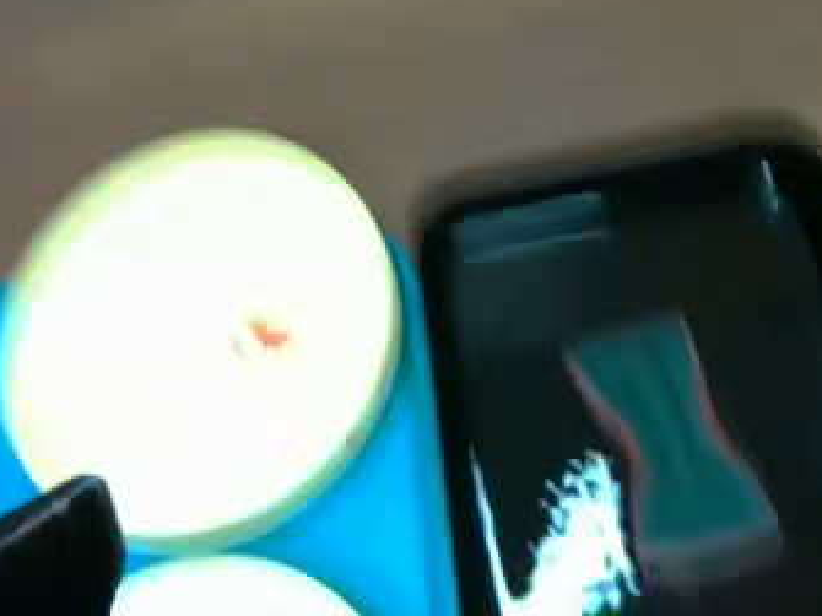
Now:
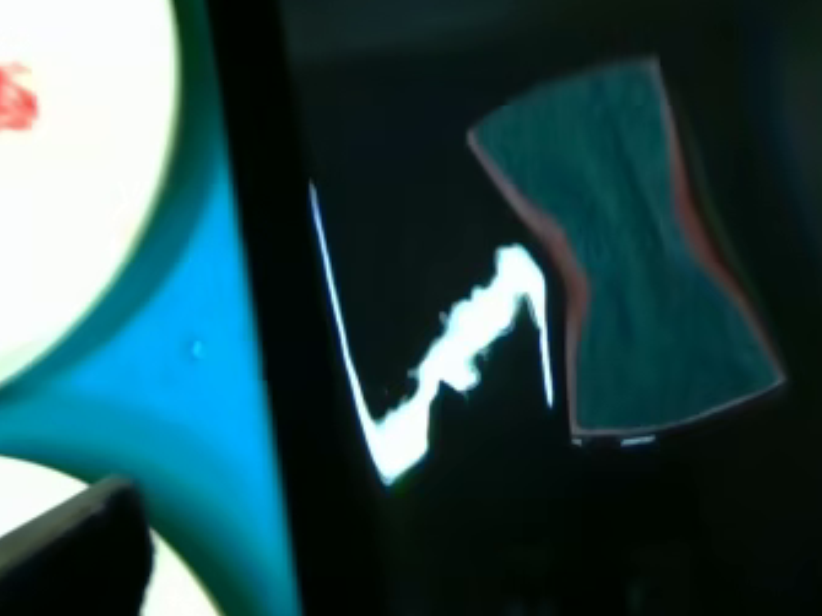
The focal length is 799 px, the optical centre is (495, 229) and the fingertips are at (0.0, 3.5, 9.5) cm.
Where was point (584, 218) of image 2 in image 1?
[643, 413]
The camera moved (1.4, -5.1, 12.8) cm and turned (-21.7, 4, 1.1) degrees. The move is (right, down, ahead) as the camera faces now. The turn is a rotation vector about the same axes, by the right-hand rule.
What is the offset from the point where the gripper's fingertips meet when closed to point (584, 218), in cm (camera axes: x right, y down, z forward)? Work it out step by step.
Match in image 1: (643, 413)
Lens distortion: small
Without the rotation = (643, 413) rotated by (21.7, -4, -1.1) degrees = (584, 104)
Parallax in y = 104 - 218 = -114 px
Pixels from centre = 104 - 229 = -125 px
Depth = (focal length · move down - pixels from centre · move ahead) / parallax = (799 · (-5.1) - (-125) · 12.8) / (-114) = (-4074.9 - (-1600)) / (-114) = -2474.9 / (-114) = 21.7 cm
Right of the camera = (x - centre x) · depth / focal length = (584 - 495) · 21.7 / 799 = 2.4 cm
Down from the camera = (y - centre y) · depth / focal length = (218 - 229) · 21.7 / 799 = -0.3 cm
Offset = (right, down, depth) - fingertips = (2.4, -0.3, 21.7) - (0.0, 3.5, 9.5) = (2.4, -3.8, 12.2) cm
Between the fingers? no
